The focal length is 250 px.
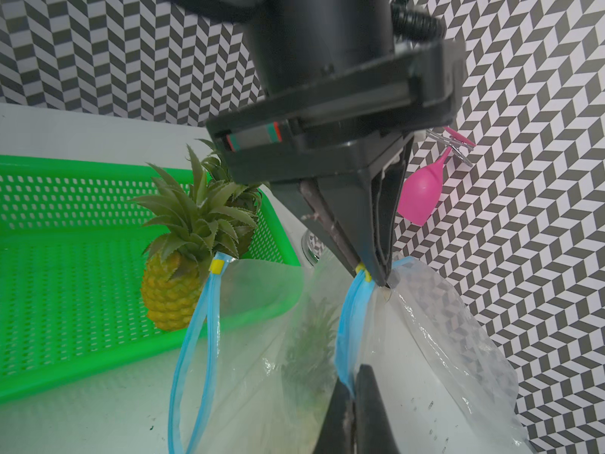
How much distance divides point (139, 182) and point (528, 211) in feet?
2.114

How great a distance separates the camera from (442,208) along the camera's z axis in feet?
1.737

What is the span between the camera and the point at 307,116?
0.086m

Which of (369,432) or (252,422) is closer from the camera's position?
(369,432)

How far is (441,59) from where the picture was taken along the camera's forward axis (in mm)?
61

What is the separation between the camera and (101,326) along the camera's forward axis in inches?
13.41

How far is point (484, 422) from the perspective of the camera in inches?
15.83

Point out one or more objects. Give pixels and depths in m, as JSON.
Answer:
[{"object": "blue strip", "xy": [344, 338], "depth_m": 0.098}]

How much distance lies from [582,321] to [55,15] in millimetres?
1021

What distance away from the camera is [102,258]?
39.9 cm

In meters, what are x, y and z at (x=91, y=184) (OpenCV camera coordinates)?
(-0.277, -0.052, 0.381)

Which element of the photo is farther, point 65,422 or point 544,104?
point 544,104

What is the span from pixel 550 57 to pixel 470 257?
1.131 ft

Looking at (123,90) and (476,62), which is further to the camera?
(123,90)

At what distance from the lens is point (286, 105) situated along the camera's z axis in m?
0.087

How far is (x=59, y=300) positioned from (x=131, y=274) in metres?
0.073

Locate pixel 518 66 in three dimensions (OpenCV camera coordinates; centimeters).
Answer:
(37.5, -26.1, 40.4)

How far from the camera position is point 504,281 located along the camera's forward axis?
455mm
